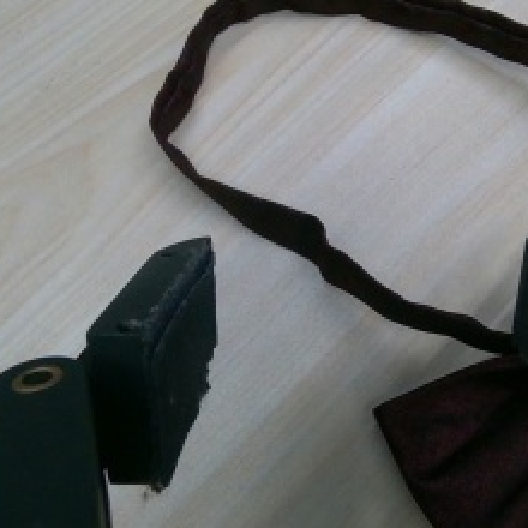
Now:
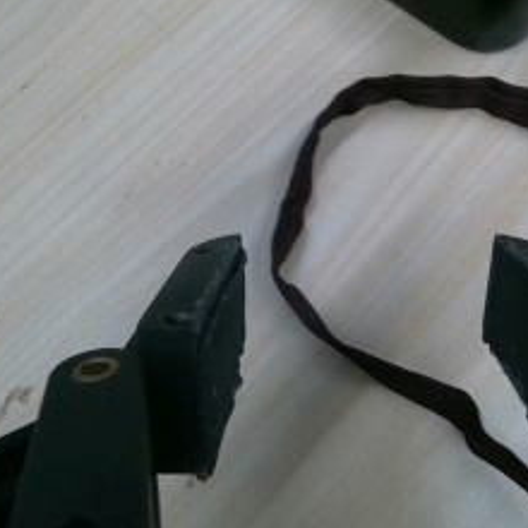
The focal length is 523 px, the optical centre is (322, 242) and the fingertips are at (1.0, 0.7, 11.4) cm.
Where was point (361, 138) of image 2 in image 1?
[252, 38]
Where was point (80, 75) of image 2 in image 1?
[20, 1]
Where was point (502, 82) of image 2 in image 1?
out of view
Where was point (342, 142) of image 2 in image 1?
[235, 43]
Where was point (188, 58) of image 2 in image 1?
out of view
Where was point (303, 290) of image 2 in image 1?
[188, 154]
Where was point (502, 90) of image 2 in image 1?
out of view
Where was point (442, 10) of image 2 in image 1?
out of view
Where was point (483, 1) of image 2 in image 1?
out of view
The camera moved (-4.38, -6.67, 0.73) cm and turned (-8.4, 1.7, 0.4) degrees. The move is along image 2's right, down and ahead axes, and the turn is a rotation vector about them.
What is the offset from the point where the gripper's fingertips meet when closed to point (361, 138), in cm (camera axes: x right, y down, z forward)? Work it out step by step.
Match in image 1: (252, 38)
Lens distortion: small
With the camera's turn undone = (252, 38) rotated by (8.4, -1.7, -0.4) degrees = (229, -57)
Shift in y = -57 - 138 = -195 px
Pixels from centre = -57 - 242 = -299 px
Depth = (focal length * move down - pixels from centre * move ahead) / shift = (523 * (-6.67) - (-299) * 0.73) / (-195) = (-3488.41 - (-218.27)) / (-195) = -3270.14 / (-195) = 16.8 cm
Right of the camera = (x - centre x) * depth / focal length = (361 - 322) * 16.8 / 523 = 1.3 cm
Down from the camera = (y - centre y) * depth / focal length = (138 - 242) * 16.8 / 523 = -3.3 cm
From the fingertips = (right, down, depth) - fingertips = (1.3, -3.3, 16.8) - (1.0, 0.7, 11.4) = (0.3, -4.0, 5.4) cm
Between the fingers? no
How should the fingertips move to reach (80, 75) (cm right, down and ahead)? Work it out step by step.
Match in image 1: (20, 1)
Lens distortion: small
With the camera's turn undone = (20, 1) rotated by (8.4, -1.7, -0.4) degrees = (-30, -103)
Shift in y = -103 - 75 = -178 px
Pixels from centre = -103 - 242 = -345 px
Depth = (focal length * move down - pixels from centre * move ahead) / shift = (523 * (-6.67) - (-345) * 0.73) / (-178) = (-3488.41 - (-251.85)) / (-178) = -3236.56 / (-178) = 18.2 cm
Right of the camera = (x - centre x) * depth / focal length = (80 - 322) * 18.2 / 523 = -8.4 cm
Down from the camera = (y - centre y) * depth / focal length = (75 - 242) * 18.2 / 523 = -5.8 cm
From the fingertips = (right, down, depth) - fingertips = (-8.4, -5.8, 18.2) - (1.0, 0.7, 11.4) = (-9.4, -6.5, 6.8) cm
Between the fingers? no
